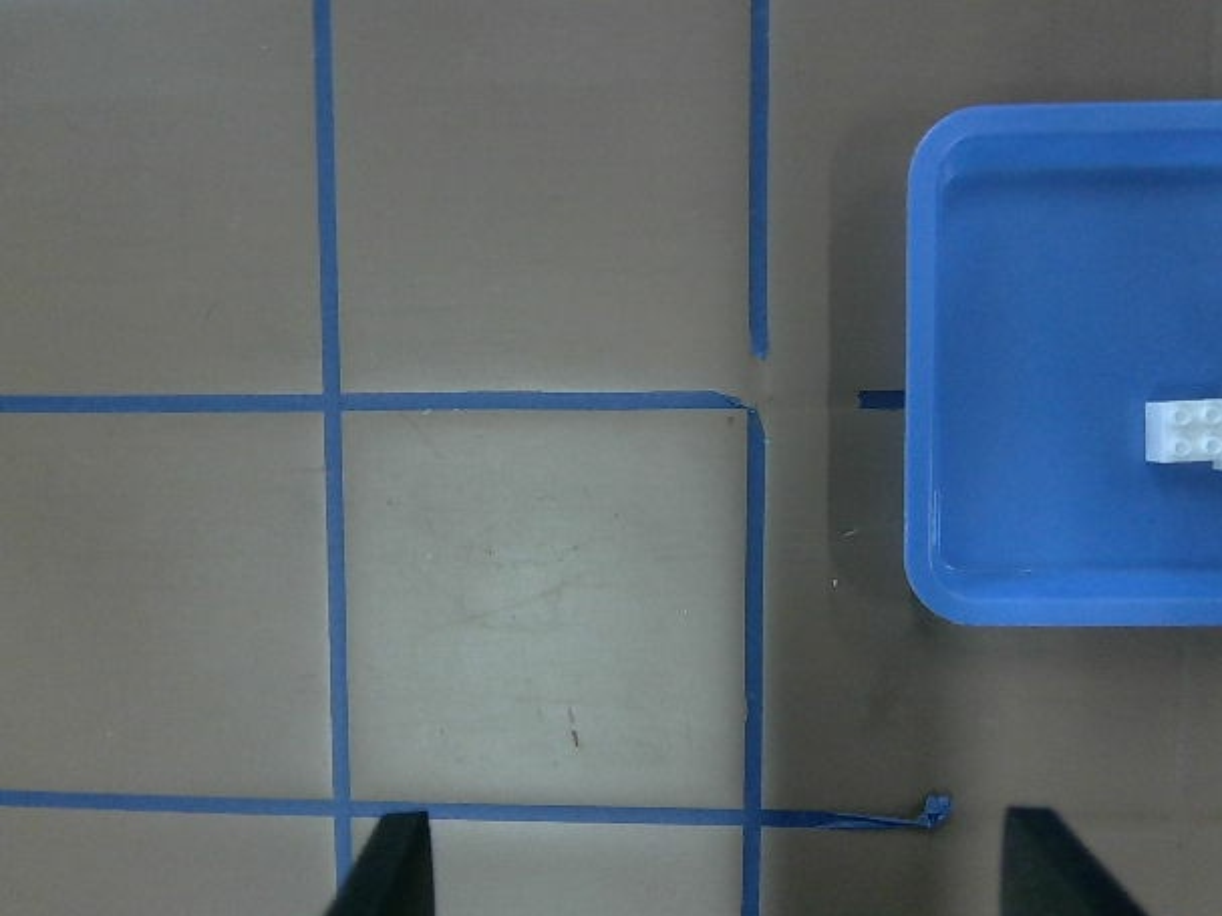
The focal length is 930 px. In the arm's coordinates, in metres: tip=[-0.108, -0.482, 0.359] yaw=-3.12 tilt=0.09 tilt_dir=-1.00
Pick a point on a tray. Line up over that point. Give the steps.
Tray: at (929, 399)
Spot straight below the gripper: (707, 561)
Gap right in the image ≈ 0.116 m
Gap up in the image ≈ 0.088 m
Image right, in the arm's axes = (cos(yaw), sin(yaw)) = (cos(-3.12), sin(-3.12)) = (-1.000, -0.022)
Image up, in the arm's axes = (-sin(yaw), cos(yaw)) = (0.022, -1.000)
Move = gap right * image right + gap up * image up = 0.116 * (-1.000, -0.022) + 0.088 * (0.022, -1.000) = (-0.114, -0.091) m
Goal = tip + move = (-0.108, -0.482) + (-0.114, -0.091) = (-0.222, -0.573) m
Length of the move = sqrt((-0.114)^2 + (-0.091)^2) = 0.146 m
Lined up before the move (within 0.02 m)? 0.146 >= 0.02, so no
